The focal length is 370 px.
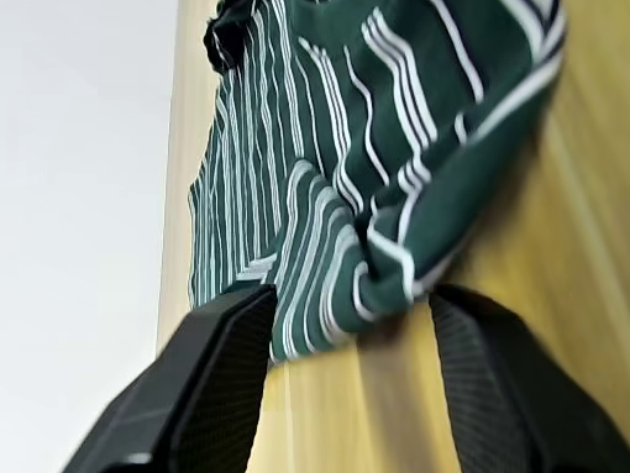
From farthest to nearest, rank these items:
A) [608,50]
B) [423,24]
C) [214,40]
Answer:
[214,40] > [423,24] > [608,50]

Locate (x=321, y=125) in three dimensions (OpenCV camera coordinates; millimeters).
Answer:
(3, -47, 162)

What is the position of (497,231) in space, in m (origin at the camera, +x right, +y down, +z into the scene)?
(0.044, -0.001, 0.088)

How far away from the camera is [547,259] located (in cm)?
7.9

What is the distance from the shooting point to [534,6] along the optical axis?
0.081 metres

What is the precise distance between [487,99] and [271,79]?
17.4 cm

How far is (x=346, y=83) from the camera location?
0.143 meters

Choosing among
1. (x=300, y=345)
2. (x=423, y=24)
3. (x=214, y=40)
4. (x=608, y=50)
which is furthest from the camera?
(x=214, y=40)

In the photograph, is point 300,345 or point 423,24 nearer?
point 423,24

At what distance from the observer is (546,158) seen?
0.082m

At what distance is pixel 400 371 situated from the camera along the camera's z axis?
4.55 inches

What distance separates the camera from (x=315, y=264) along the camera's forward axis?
0.145 m

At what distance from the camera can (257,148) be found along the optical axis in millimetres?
254

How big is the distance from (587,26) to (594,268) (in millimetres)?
52

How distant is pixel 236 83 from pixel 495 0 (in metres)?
0.279

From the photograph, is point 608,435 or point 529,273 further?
point 529,273

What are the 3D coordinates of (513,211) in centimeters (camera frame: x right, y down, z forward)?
(4.7, -0.6, 8.6)

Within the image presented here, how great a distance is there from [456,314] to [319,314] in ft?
0.236

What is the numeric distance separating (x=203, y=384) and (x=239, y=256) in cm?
22.6

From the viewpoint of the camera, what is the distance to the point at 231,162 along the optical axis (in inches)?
12.89

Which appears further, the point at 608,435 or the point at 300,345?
the point at 300,345

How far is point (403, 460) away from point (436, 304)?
5.5 cm

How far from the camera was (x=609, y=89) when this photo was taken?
7.3cm
